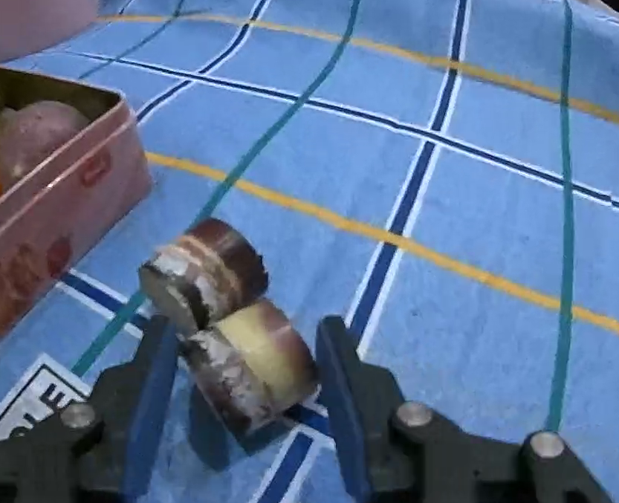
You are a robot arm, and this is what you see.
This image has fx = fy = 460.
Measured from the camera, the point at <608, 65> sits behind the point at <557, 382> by 95 millimetres.
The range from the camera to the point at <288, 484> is 121 millimetres.
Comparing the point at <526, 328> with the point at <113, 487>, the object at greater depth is the point at <526, 328>.
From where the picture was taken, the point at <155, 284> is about 137 millimetres away.
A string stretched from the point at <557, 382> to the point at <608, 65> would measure 219 millimetres.
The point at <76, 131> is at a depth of 172 millimetres.
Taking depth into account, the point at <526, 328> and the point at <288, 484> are 100 millimetres apart.
